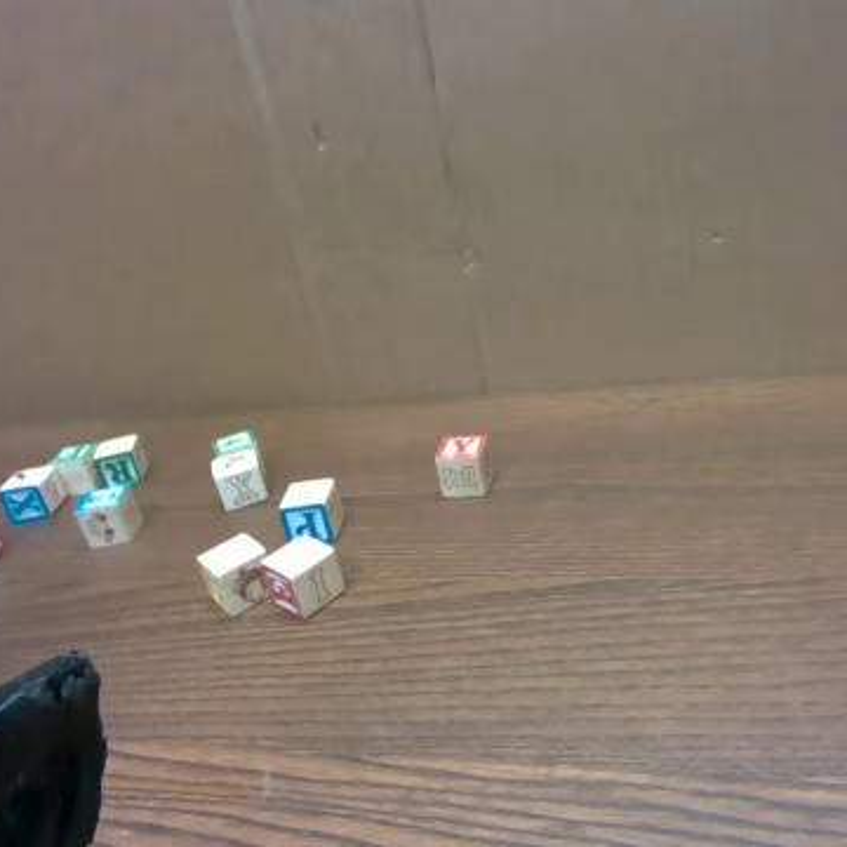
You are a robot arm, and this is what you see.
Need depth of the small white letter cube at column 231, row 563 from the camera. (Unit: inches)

16.7

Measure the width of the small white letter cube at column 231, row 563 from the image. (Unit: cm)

3.3

